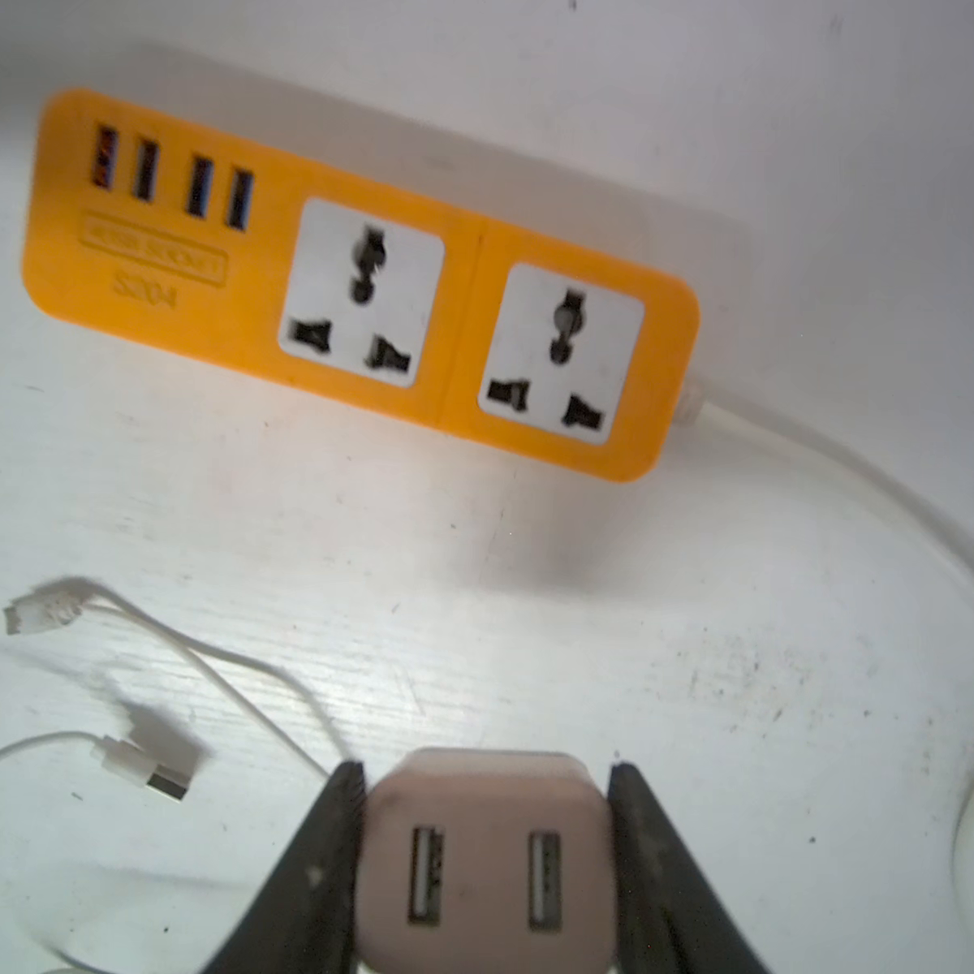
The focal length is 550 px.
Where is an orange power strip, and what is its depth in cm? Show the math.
Pixel: (205, 245)
Edges: (33, 191), (679, 390)
Size in the image = sqrt((679 - 33)**2 + (390 - 191)**2) = 676 px
Physical size ~ 16.0 cm
Distance from the camera = focal length * physical size / size in the image = 550 * 16.0 / 676 = 13.0 cm
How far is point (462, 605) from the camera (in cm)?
17.9
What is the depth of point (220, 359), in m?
0.13
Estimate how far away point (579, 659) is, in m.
0.18
